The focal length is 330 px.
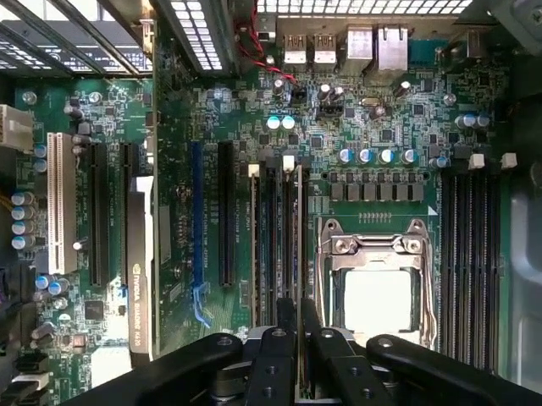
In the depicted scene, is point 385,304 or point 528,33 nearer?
point 528,33

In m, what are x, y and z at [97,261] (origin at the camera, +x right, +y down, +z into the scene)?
(-0.106, 0.034, 0.204)

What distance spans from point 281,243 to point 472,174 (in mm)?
127

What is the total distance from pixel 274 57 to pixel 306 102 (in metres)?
0.034

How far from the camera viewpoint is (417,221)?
0.215 m

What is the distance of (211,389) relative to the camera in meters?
0.094

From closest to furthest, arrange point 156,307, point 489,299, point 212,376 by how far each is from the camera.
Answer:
point 212,376, point 156,307, point 489,299

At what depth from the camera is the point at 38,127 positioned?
21.1 cm

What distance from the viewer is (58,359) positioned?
0.214m

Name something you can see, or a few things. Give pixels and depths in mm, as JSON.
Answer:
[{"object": "processor socket", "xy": [379, 287], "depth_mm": 210}]

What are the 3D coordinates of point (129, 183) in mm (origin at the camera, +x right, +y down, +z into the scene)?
(-63, -11, 149)

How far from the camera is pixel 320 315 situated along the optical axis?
0.213 m

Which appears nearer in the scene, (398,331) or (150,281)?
(150,281)

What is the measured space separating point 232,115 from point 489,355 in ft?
0.757

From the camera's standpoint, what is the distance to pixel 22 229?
0.204 m

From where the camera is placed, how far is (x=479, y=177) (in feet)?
0.696

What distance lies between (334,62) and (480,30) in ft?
0.281

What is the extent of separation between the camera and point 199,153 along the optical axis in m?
0.213
